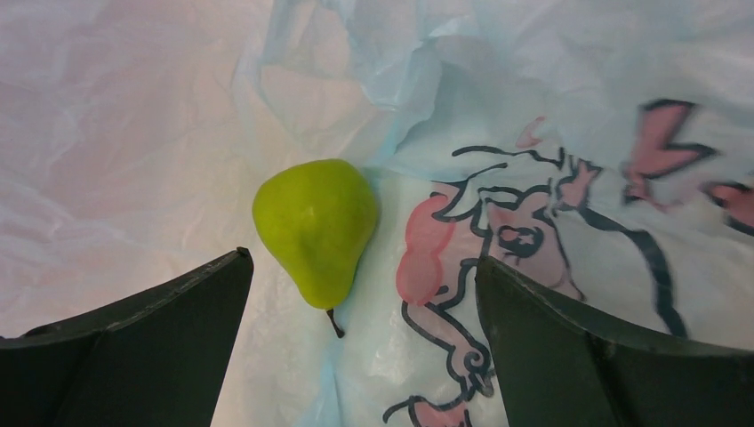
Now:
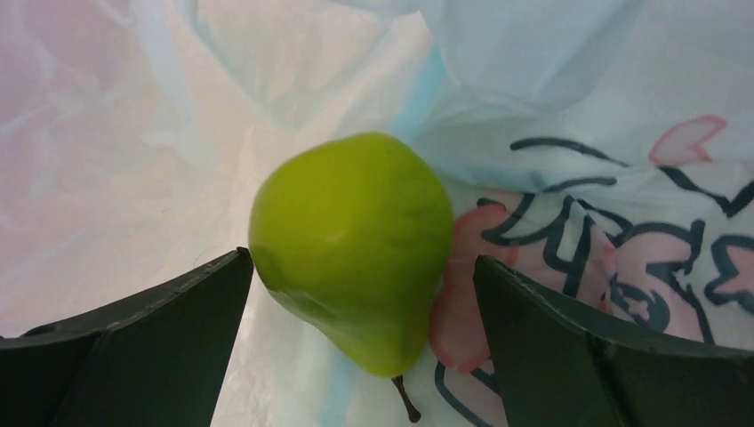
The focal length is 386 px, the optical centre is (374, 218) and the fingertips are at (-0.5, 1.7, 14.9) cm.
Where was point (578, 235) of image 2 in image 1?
[486, 210]
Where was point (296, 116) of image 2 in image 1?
[317, 146]
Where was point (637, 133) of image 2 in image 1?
[515, 134]
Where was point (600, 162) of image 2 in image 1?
[500, 155]
